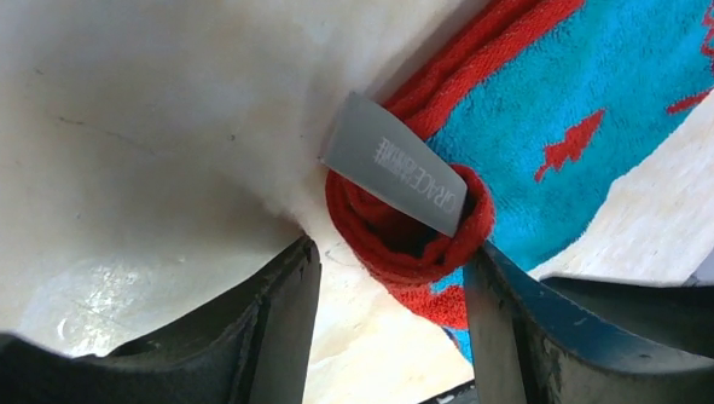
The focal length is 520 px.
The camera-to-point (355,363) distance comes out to 221 millimetres.
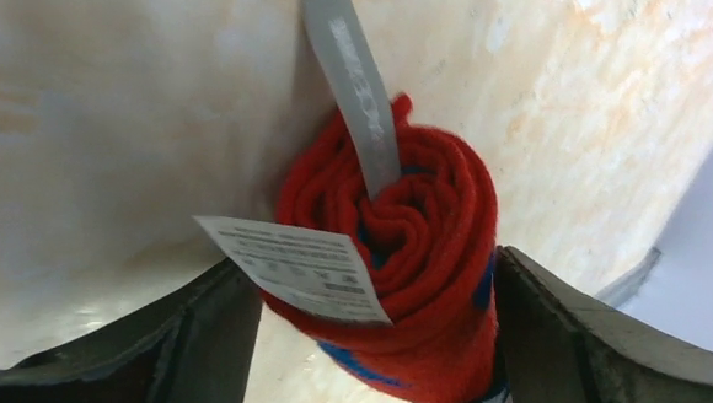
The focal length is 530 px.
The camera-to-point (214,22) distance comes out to 108 millimetres.
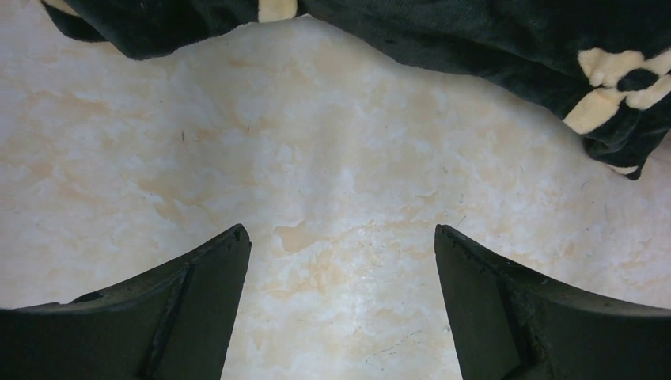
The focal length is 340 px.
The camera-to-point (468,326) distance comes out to 111 millimetres.
